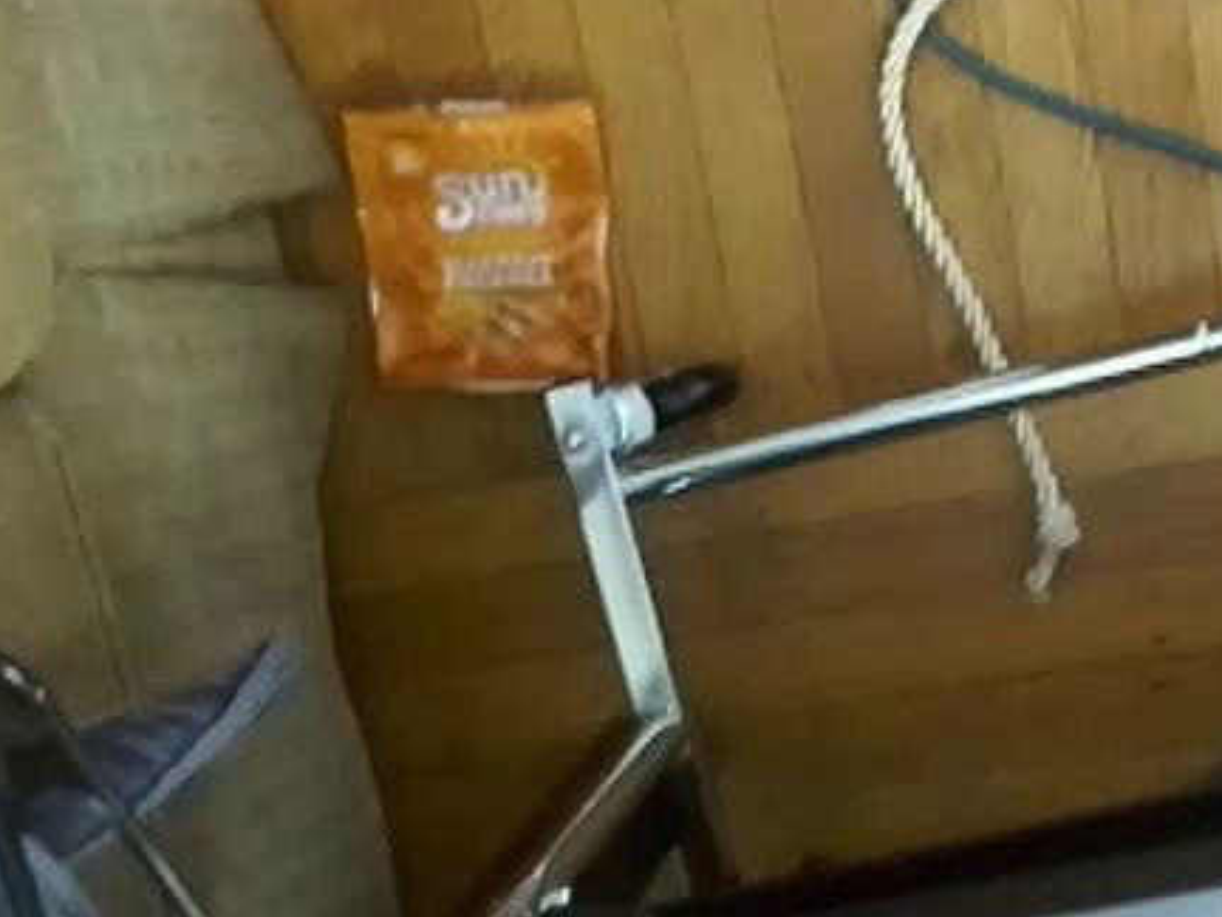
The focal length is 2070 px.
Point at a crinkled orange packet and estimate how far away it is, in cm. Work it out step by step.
Pixel: (482, 205)
Edges: (470, 103), (497, 388)
Size in the image = √((497 − 470)² + (388 − 103)²) = 286 px
Physical size ≈ 15.1 cm
Depth = focal length × physical size / size in the image = 2070 × 15.1 / 286 = 109.3 cm
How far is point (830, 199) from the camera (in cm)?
110.6
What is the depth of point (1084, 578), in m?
1.144
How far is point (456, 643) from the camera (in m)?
1.221
